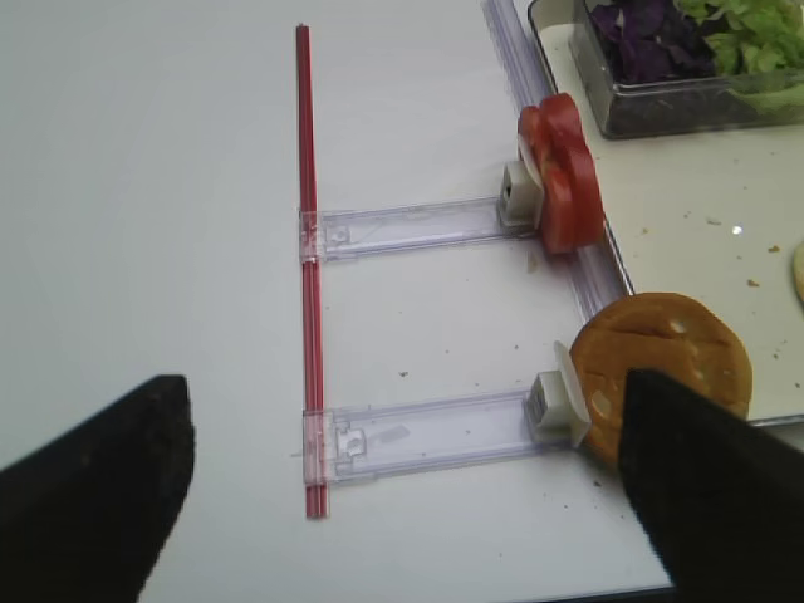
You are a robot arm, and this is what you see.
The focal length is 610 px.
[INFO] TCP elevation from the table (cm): 20.9
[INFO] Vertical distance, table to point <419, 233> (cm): 0.0
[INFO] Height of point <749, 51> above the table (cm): 3.0
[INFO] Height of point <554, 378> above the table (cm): 4.5
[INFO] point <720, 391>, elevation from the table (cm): 6.2
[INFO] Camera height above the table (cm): 32.6
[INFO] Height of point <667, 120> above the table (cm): 1.7
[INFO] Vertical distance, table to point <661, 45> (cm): 2.1
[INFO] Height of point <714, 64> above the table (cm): 1.9
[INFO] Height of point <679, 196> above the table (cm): 0.0
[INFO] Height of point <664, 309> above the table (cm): 5.9
